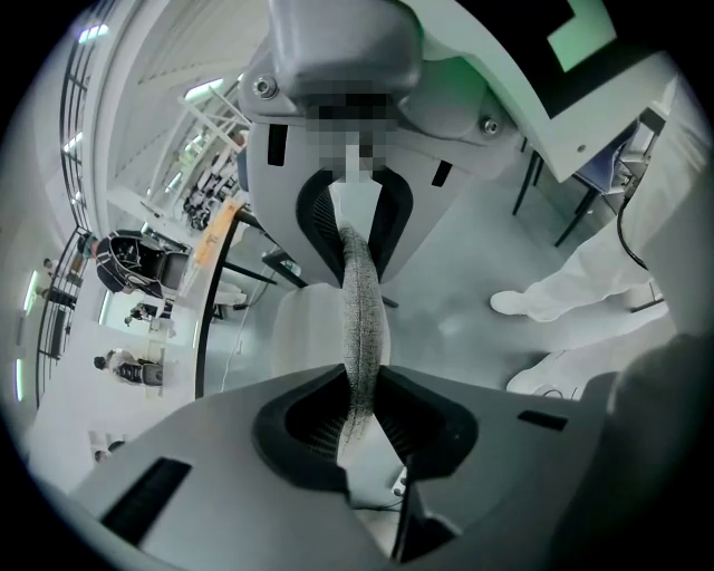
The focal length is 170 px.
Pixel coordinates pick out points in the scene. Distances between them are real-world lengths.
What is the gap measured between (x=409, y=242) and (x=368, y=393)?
0.284ft

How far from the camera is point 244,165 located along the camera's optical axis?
0.897m

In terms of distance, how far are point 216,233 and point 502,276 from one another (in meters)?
1.245

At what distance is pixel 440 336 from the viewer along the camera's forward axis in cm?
75.1

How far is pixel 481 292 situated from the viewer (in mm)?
736

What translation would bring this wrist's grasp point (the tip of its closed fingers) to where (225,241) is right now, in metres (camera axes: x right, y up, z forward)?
(-0.448, 0.188, 0.349)

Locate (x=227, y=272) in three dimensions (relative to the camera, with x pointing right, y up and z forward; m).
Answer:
(-1.899, 0.139, 2.038)

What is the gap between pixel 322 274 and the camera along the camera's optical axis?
10.6cm

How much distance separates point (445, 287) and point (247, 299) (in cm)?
184.5

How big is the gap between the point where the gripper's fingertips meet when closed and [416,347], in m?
0.768

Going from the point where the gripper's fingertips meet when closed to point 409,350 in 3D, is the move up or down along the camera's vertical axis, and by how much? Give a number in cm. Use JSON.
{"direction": "down", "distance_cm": 28.7}

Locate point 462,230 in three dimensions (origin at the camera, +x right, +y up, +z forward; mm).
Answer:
(600, 307, 878)

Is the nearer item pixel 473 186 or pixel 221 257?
pixel 221 257

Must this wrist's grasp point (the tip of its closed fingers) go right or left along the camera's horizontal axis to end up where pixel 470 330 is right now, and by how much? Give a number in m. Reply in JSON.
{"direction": "right", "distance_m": 0.515}

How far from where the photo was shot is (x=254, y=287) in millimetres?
1620

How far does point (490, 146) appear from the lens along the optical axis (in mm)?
54

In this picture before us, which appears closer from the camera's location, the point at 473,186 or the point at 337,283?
the point at 337,283

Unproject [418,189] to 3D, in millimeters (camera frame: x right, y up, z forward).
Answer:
(30, 48, 77)

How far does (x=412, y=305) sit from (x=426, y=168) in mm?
846

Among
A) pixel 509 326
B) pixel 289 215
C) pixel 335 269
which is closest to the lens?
pixel 289 215

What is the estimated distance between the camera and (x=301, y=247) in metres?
0.093

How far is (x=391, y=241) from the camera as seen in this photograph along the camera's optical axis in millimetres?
100

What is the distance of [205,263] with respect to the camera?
0.445 m

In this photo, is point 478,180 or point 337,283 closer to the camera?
point 337,283

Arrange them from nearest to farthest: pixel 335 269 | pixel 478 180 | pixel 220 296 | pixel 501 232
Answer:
pixel 335 269
pixel 501 232
pixel 478 180
pixel 220 296

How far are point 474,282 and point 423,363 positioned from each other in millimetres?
479

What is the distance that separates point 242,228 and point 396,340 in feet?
9.369
